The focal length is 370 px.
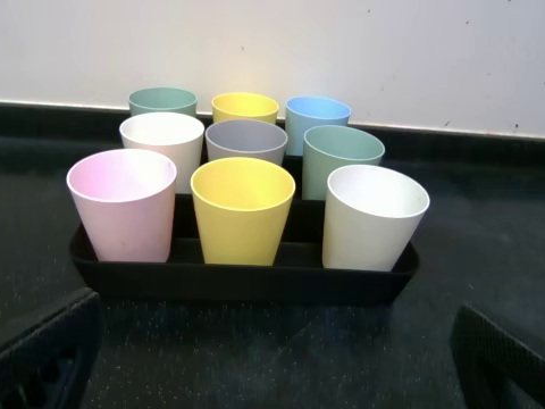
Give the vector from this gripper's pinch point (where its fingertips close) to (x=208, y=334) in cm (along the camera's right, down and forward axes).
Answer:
(-4.2, 5.5, 16.0)

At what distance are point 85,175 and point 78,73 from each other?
261 mm

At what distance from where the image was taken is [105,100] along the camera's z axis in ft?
1.539

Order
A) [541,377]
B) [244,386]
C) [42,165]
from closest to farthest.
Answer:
[541,377], [244,386], [42,165]

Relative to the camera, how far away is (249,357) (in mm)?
245

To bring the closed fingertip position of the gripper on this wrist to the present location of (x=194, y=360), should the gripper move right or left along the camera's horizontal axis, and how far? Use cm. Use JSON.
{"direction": "left", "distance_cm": 4.7}

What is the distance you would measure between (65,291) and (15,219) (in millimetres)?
122

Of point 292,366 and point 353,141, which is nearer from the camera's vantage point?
point 292,366

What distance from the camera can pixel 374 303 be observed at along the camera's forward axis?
0.288 m

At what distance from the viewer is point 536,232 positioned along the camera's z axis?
0.408 meters

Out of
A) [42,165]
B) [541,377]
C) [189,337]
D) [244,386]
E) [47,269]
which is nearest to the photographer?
[541,377]

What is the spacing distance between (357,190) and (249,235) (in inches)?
4.06

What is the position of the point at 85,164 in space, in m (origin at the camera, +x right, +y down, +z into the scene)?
(-0.135, -0.029, 0.260)

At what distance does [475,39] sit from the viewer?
0.446 metres

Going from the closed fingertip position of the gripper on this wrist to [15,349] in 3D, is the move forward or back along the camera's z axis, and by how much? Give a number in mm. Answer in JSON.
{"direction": "back", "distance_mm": 23}

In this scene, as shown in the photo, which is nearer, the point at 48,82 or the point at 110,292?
the point at 110,292

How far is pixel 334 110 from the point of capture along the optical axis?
0.434 metres

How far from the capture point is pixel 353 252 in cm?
26.9

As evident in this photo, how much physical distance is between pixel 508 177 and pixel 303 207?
35.1 cm

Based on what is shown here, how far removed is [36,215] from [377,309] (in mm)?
328

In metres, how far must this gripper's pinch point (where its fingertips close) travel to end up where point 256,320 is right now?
0.181

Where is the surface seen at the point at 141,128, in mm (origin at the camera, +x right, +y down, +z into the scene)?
(-128, -73, 352)

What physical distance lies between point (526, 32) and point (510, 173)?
0.182 meters

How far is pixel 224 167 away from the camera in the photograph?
285 millimetres

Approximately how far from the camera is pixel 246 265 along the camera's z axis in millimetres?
259

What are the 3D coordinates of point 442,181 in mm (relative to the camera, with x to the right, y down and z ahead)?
(219, -30, 485)

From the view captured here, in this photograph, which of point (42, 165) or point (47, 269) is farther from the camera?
point (42, 165)
